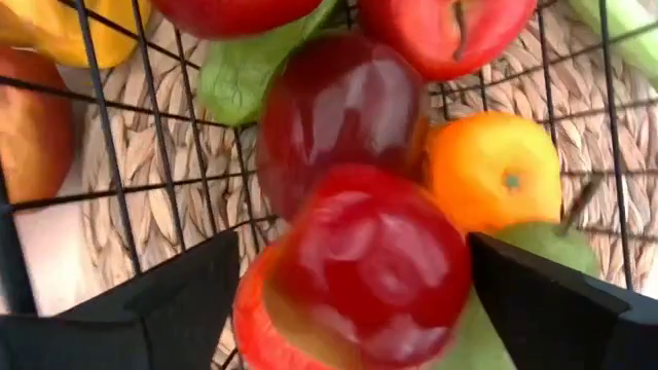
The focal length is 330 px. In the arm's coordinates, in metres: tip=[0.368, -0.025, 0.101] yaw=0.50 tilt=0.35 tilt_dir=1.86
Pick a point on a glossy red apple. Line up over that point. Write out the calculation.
Glossy red apple: pixel (341, 107)
Going straight down, the gripper lands at: (359, 243)
Error right in the image ≈ -0.004 m
Error up in the image ≈ 0.048 m
Image right, in the arm's axes = (cos(yaw), sin(yaw)) = (cos(0.50), sin(0.50)) = (0.878, 0.479)
Image up, in the arm's axes = (-sin(yaw), cos(yaw)) = (-0.479, 0.878)
Move = error right · image right + error up · image up = -0.004 · (0.878, 0.479) + 0.048 · (-0.479, 0.878) = (-0.027, 0.040) m
Goal = tip + move = (0.368, -0.025) + (-0.027, 0.040) = (0.341, 0.015) m
Distance to move = √((-0.027)² + 0.040²) = 0.048 m
Lined up already (within 0.02 m)? 0.048 ≥ 0.02, so no
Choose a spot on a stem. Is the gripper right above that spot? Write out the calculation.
Stem: pixel (458, 51)
Going straight down, the gripper lands at: (359, 243)
Error right in the image ≈ 0.049 m
Error up in the image ≈ 0.077 m
Image right, in the arm's axes = (cos(yaw), sin(yaw)) = (cos(0.50), sin(0.50)) = (0.878, 0.479)
Image up, in the arm's axes = (-sin(yaw), cos(yaw)) = (-0.479, 0.878)
Move = error right · image right + error up · image up = 0.049 · (0.878, 0.479) + 0.077 · (-0.479, 0.878) = (0.006, 0.091) m
Goal = tip + move = (0.368, -0.025) + (0.006, 0.091) = (0.374, 0.066) m
Distance to move = √(0.006² + 0.091²) = 0.091 m
Lined up (within 0.02 m)? 0.091 ≥ 0.02, so no
